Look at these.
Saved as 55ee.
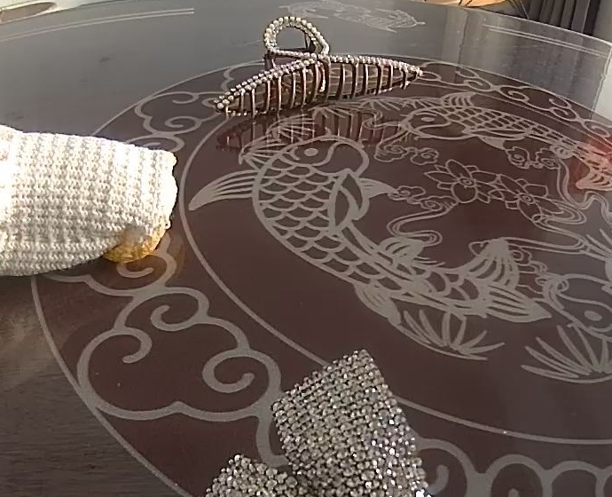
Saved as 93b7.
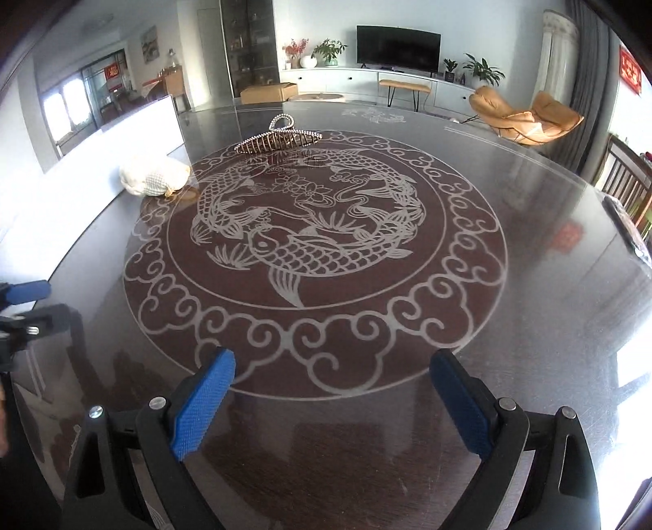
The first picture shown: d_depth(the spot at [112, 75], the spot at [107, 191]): 146 millimeters
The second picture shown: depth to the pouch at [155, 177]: 215 millimeters
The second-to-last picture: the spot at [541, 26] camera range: 525 millimeters
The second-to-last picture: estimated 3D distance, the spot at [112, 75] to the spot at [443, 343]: 255 millimeters
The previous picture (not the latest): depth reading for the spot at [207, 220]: 195 millimeters
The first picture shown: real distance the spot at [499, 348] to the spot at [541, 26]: 503 millimeters
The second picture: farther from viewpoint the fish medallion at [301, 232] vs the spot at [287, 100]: the spot at [287, 100]
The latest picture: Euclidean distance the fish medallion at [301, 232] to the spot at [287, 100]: 2857 millimeters
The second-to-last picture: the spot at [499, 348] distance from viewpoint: 158 millimeters
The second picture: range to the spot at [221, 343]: 129 millimeters
